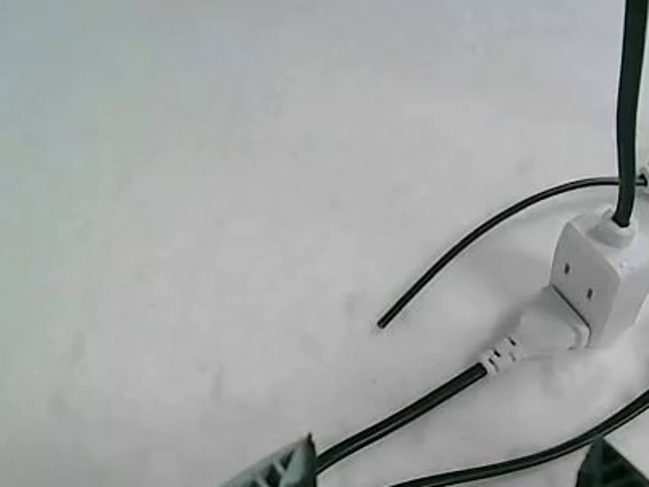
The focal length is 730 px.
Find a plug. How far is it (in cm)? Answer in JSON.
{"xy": [602, 270], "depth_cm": 21.2}
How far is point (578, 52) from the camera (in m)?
0.284
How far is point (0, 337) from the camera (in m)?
0.235
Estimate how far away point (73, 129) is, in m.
0.269
